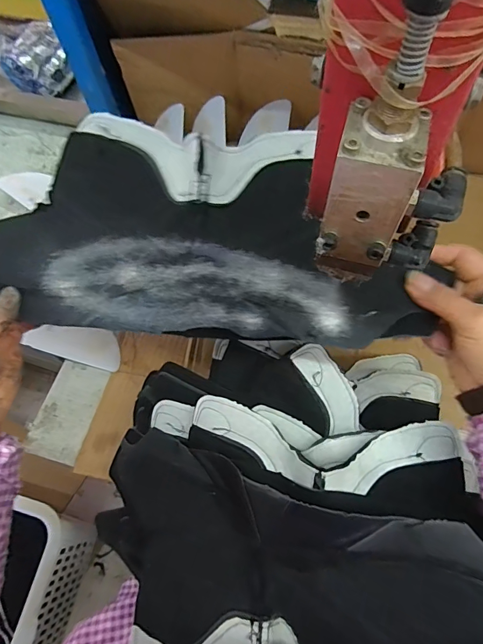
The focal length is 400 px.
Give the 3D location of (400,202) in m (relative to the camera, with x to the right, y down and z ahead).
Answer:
(0.067, -0.050, 0.168)

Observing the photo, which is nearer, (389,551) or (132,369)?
(389,551)

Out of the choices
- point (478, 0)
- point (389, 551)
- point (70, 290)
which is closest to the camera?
point (478, 0)

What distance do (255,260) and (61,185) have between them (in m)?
0.180

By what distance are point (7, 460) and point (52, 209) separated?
0.206 meters

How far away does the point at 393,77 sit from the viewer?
13.9 centimetres

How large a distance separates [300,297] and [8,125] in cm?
66.7

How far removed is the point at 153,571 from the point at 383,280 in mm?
330

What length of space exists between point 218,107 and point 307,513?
450 mm

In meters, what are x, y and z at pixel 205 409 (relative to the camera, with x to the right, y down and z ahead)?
(-0.032, 0.081, 0.371)

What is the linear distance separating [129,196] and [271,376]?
20.7 centimetres

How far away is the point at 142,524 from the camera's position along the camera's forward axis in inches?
15.43

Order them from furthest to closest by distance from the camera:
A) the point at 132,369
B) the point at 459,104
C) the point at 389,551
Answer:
the point at 132,369 → the point at 389,551 → the point at 459,104

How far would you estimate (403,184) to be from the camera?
16.0 cm

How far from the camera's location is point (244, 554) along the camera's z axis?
12.73 inches

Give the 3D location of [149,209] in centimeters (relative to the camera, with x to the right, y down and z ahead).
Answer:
(-7.9, -9.7, 35.6)

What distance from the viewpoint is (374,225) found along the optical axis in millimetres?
185

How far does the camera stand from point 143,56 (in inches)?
17.42

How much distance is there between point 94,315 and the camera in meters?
0.332

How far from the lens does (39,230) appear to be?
335mm

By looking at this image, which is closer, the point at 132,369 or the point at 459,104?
the point at 459,104

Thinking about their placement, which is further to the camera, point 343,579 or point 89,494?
point 89,494

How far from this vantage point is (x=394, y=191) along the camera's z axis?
0.539 feet
